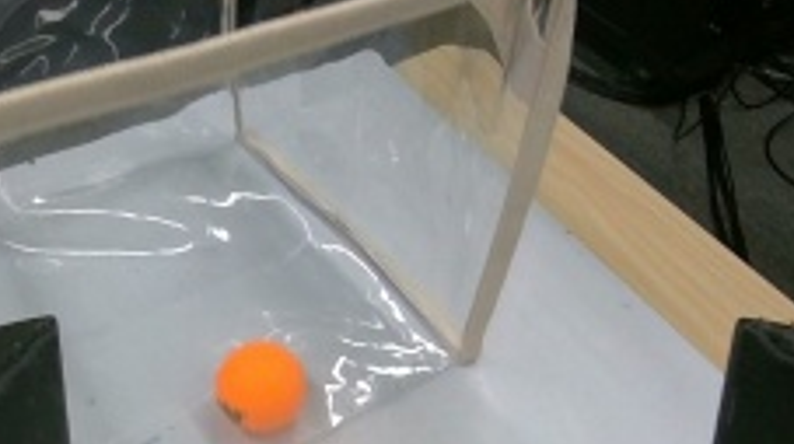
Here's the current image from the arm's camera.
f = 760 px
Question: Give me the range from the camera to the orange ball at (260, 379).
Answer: 32.8 cm.

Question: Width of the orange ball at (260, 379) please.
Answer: 4.0 cm wide.

